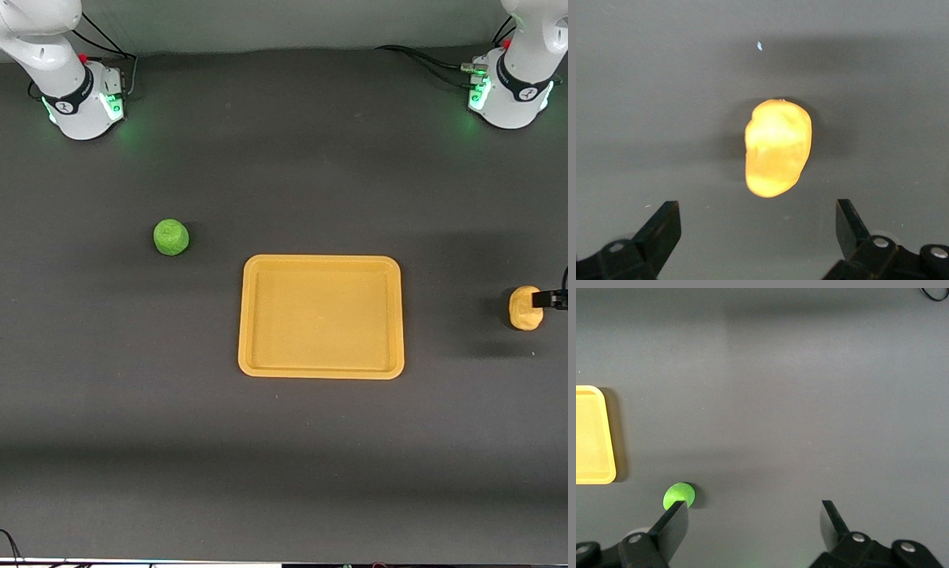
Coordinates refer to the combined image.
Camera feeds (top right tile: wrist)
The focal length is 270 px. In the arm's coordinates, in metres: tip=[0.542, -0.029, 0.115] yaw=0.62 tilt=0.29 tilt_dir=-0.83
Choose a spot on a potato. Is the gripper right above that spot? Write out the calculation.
Potato: at (777, 148)
Where the gripper would land: (759, 162)
Error right in the image: about 0.015 m
Error up in the image: about 0.013 m
Image right, in the arm's axes = (cos(yaw), sin(yaw)) = (cos(0.62), sin(0.62)) = (0.814, 0.581)
Image up, in the arm's axes = (-sin(yaw), cos(yaw)) = (-0.581, 0.814)
Move = error right * image right + error up * image up = 0.015 * (0.814, 0.581) + 0.013 * (-0.581, 0.814) = (0.005, 0.019) m
Target = tip + move = (0.542, -0.029) + (0.005, 0.019) = (0.547, -0.010) m
Length of the move = sqrt(0.005^2 + 0.019^2) = 0.01965 m
Lined up (within 0.02 m)? 0.01965 < 0.02, so yes
